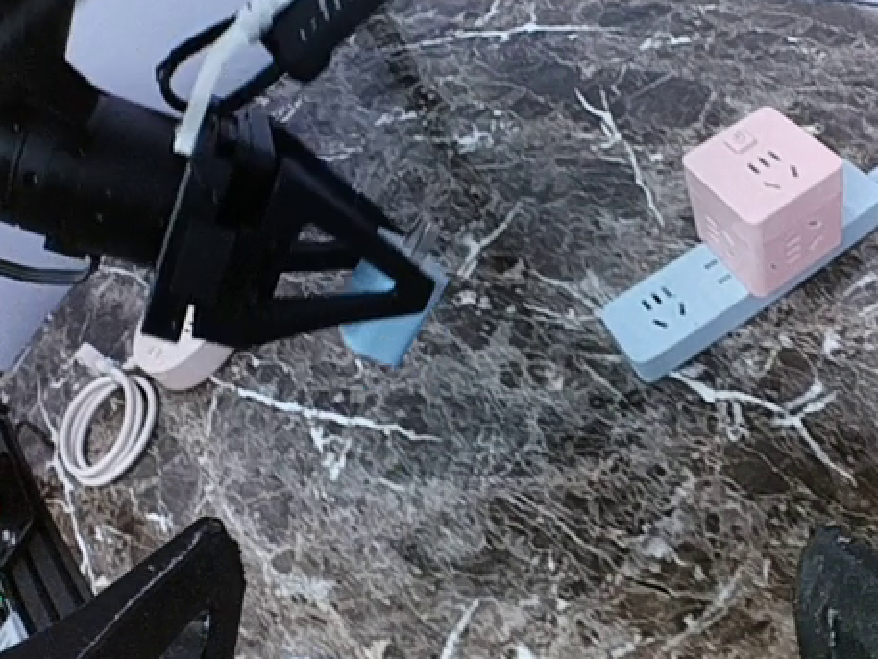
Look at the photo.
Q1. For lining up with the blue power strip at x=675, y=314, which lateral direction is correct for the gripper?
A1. Right.

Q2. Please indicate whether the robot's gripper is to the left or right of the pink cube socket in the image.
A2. Left.

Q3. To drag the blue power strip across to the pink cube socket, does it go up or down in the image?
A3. Up.

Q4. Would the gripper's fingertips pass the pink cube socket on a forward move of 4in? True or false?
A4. False.

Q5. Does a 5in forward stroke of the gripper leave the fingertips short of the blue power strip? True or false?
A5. True.

